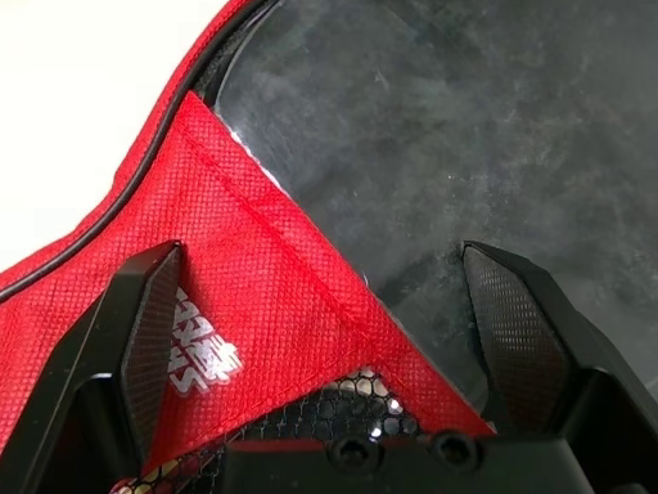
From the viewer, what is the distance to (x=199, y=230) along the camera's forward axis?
12.5 cm

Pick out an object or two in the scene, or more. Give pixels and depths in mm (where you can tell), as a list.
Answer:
- clear panel (476, 112)
- white logo (199, 350): 120 mm

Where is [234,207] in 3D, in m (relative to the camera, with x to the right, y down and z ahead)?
(-0.024, -0.010, 0.127)

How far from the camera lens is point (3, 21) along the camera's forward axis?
0.152 metres

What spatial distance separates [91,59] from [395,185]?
102 mm

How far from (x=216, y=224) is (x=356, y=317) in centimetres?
4.1

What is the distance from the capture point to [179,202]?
0.418ft

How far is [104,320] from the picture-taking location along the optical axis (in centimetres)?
8.6

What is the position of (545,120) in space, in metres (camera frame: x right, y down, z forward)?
(0.061, -0.036, 0.143)

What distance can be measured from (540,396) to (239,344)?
6.5 centimetres

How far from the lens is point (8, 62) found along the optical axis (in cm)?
15.0

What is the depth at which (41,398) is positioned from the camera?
0.072 metres

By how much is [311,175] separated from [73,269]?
0.064 m

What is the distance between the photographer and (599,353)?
8.4 cm

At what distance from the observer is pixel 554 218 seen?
0.136 m
